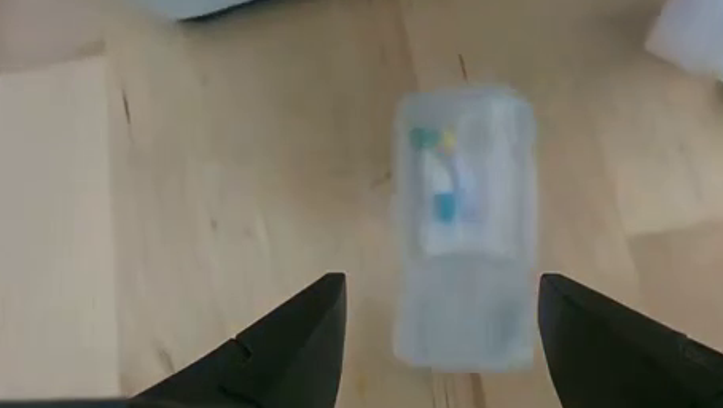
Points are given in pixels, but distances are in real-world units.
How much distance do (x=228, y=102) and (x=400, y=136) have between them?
5.2 centimetres

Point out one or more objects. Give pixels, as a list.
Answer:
- small clear vial (465, 225)

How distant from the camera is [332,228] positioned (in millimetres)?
142

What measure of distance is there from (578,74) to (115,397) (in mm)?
156

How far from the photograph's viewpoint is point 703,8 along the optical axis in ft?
0.415

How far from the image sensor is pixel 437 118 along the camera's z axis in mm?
141

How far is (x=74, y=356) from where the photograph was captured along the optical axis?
0.463 ft

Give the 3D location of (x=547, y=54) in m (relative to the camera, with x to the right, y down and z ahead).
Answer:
(0.055, -0.044, 0.147)

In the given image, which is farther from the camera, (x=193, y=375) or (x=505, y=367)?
(x=505, y=367)

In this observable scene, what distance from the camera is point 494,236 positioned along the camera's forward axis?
13.1 centimetres

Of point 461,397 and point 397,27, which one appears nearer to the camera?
point 461,397

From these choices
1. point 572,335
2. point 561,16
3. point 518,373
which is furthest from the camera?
point 561,16

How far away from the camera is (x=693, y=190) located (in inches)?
5.22

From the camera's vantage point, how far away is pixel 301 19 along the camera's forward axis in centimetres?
15.9

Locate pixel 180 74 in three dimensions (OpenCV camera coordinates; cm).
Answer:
(-5.4, -3.9, 15.9)

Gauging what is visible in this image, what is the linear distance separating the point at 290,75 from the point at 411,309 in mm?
77

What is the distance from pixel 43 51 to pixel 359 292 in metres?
0.123

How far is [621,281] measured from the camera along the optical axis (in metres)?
0.129
